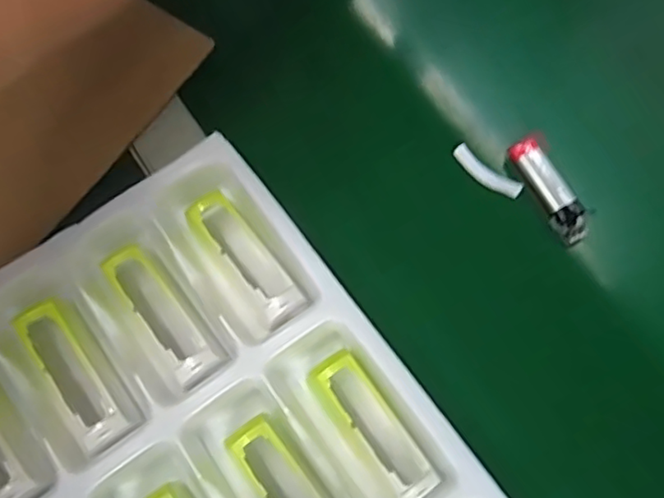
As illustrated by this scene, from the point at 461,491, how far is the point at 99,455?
17.5 centimetres

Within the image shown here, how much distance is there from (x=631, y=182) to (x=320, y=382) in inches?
15.41

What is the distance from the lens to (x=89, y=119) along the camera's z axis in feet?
1.207

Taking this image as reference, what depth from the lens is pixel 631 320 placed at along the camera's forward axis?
0.514 metres

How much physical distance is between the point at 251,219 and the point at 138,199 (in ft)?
0.207

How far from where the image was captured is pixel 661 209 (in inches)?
20.80

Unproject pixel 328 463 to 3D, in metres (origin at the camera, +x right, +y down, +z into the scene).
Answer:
(-0.002, 0.105, 0.302)

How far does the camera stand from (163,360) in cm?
31.2

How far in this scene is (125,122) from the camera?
0.375 m

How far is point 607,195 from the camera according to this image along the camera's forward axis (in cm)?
55.4

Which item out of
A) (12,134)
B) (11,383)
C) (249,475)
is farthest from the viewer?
(12,134)

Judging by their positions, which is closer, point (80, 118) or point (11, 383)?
point (11, 383)

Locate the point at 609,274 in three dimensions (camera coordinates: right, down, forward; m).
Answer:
(0.246, 0.022, 0.535)

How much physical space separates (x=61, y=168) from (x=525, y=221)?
0.388 metres

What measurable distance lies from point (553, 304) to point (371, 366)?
0.942 ft

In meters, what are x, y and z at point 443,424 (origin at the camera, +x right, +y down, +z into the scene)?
(0.056, 0.088, 0.307)

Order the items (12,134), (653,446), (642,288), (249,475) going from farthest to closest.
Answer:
(642,288)
(653,446)
(12,134)
(249,475)

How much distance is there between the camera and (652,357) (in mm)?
494

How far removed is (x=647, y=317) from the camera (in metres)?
0.509

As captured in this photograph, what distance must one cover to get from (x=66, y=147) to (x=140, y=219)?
0.068m

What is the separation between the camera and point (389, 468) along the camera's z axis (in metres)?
0.289

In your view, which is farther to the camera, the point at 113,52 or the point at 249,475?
the point at 113,52

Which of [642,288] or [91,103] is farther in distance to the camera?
[642,288]
